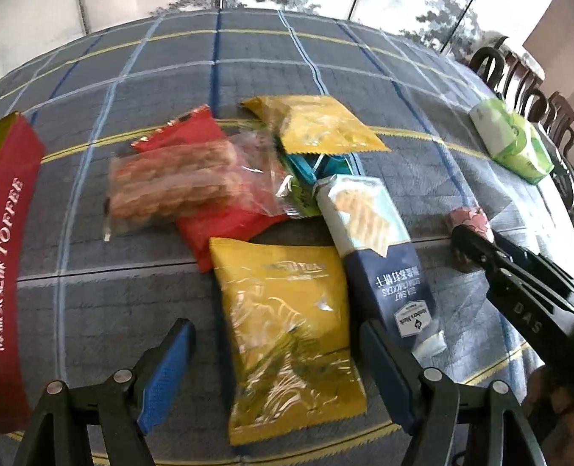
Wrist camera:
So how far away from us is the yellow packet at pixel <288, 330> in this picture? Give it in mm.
Roughly 105mm.
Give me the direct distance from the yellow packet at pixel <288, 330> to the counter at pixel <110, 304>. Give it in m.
Somewhere around 0.098m.
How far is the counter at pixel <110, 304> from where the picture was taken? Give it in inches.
Somewhere near 4.5in.
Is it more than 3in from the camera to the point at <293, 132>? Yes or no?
yes
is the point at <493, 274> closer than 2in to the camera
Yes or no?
no
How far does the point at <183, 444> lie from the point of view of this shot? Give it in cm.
9.0cm or so.
